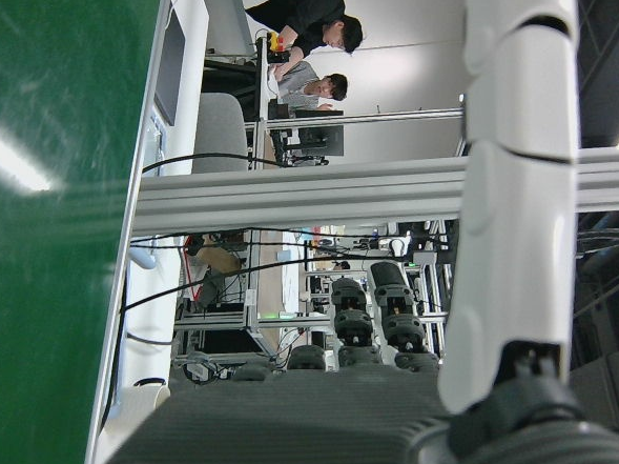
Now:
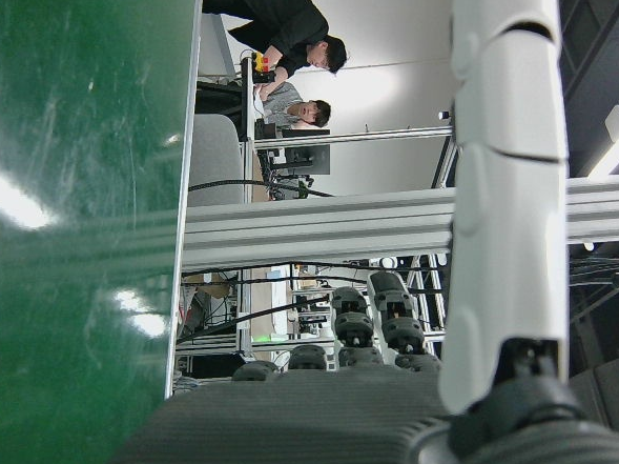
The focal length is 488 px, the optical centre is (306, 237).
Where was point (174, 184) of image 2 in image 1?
[127, 152]
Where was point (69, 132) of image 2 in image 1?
[1, 99]
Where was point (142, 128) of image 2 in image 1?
[87, 100]
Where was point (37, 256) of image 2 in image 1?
out of view
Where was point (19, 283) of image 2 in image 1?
out of view
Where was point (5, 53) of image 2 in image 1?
out of view
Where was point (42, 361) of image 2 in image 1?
out of view
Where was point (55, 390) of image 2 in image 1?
out of view
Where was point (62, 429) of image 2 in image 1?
out of view
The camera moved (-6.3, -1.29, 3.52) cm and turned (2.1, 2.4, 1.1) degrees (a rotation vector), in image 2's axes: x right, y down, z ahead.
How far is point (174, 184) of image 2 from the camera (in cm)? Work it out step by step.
Same point in image 1: (127, 152)
Lens distortion: small
Corrected for the turn = (127, 152) rotated by (-2.1, -2.4, -1.1) degrees = (103, 173)
Shift in x = 103 − 174 = -71 px
Pixels from centre = 103 − 306 = -203 px
Depth = (focal length × move right − pixels from centre × move ahead) / shift = (488 × (-6.3) − (-203) × 3.52) / (-71) = (-3074.4 − (-714.56)) / (-71) = -2359.84 / (-71) = 33.2 cm
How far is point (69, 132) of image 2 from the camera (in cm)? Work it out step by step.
Same point in image 1: (1, 99)
Lens distortion: small
Corrected for the turn = (1, 99) rotated by (-2.1, -2.4, -1.1) degrees = (-28, 121)
Shift in x = -28 − 69 = -97 px
Pixels from centre = -28 − 306 = -334 px
Depth = (focal length × move right − pixels from centre × move ahead) / shift = (488 × (-6.3) − (-334) × 3.52) / (-97) = (-3074.4 − (-1175.68)) / (-97) = -1898.72 / (-97) = 19.6 cm
